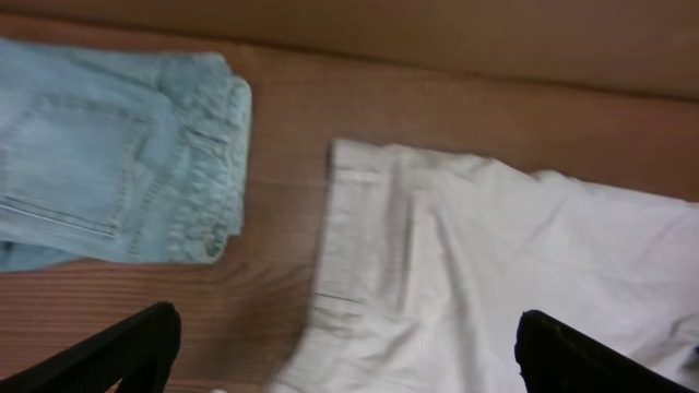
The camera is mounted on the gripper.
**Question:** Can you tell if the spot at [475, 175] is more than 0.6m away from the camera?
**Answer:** No.

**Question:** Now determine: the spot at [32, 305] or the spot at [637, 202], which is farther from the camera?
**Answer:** The spot at [637, 202].

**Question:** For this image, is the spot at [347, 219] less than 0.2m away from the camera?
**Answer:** No.

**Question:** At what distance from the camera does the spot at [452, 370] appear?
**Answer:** 0.397m.

